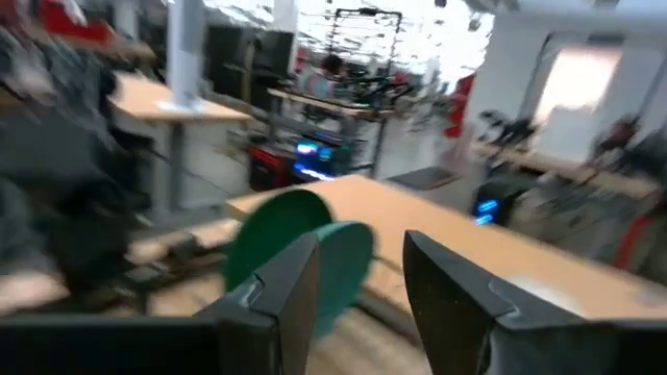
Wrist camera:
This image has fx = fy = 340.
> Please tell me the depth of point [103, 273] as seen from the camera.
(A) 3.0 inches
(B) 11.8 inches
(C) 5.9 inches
B
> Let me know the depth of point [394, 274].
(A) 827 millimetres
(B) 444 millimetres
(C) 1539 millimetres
A
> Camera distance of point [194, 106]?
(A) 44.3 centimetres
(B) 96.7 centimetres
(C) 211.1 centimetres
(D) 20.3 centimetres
C
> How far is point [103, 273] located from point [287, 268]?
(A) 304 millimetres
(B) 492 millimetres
A
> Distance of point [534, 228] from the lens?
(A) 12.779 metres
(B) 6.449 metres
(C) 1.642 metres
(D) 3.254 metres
D
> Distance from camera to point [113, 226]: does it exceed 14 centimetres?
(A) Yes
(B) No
A
